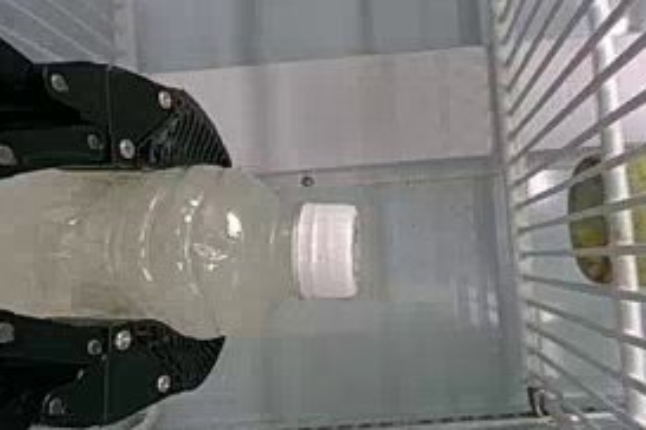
real length of the cap at [327, 251]:
28 mm.
the cap at [327, 251] width across:
19 mm.
depth at the cloudy white-capped bottle at [154, 244]:
139 mm.
the cap at [327, 251] distance to camera:
152 mm.
